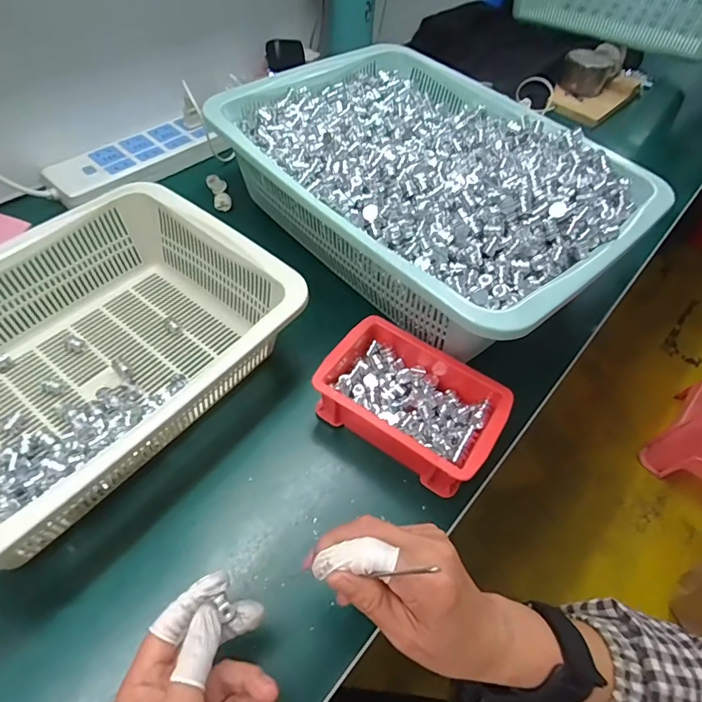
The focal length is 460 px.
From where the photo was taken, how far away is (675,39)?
2.925 ft

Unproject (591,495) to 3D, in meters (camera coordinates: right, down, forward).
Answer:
(0.656, 0.393, 1.241)

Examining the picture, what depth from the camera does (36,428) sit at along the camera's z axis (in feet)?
1.238

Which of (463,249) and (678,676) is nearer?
(678,676)

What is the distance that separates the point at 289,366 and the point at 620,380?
155.2cm

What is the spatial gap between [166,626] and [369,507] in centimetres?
16.4

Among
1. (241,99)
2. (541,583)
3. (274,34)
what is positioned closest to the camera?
(241,99)

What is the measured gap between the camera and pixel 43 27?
67.4 centimetres

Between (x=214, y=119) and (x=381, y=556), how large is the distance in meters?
0.462

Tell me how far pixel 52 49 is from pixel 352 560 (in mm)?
857

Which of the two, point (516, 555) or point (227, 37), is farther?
point (516, 555)

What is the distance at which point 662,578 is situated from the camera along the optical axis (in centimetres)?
119.7

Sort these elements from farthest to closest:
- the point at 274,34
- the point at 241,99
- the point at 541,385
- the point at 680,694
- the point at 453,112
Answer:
the point at 274,34 → the point at 453,112 → the point at 241,99 → the point at 541,385 → the point at 680,694

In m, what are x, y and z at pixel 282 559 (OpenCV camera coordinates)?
(-0.051, 0.155, 0.339)

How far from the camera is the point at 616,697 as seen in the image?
0.287 m

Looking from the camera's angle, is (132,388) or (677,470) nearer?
(132,388)

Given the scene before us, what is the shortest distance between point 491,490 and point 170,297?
109.8 centimetres

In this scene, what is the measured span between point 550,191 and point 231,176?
400 mm

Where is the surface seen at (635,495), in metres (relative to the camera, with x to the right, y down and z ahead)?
(0.782, 0.396, 1.250)

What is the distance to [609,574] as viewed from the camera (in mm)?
1227

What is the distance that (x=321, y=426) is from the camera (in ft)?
1.355

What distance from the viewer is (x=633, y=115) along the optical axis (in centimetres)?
103.6

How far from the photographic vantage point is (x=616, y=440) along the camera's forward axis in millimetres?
1312
